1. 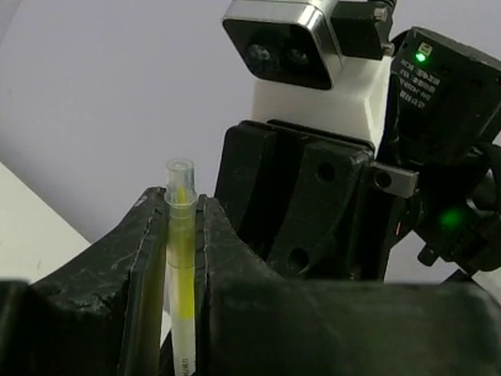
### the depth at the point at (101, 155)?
It's 82.5 centimeters away.

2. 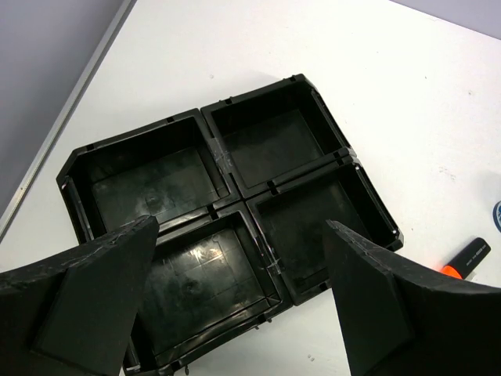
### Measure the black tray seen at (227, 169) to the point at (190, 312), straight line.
That's roughly 17.4 centimeters.

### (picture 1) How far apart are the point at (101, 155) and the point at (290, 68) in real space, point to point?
Estimated: 69.4 centimeters.

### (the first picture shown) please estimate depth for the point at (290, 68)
Around 18.8 centimeters.

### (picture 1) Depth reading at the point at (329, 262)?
Looks like 18.2 centimeters.

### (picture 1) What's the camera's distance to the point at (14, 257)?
Somewhere near 65.9 centimeters.

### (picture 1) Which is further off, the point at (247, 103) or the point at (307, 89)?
That's the point at (247, 103).

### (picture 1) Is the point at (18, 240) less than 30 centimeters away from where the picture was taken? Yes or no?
No

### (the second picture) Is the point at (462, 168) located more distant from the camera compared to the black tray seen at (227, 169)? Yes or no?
Yes

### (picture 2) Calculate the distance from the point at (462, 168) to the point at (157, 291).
Around 47.7 centimeters, point to point.

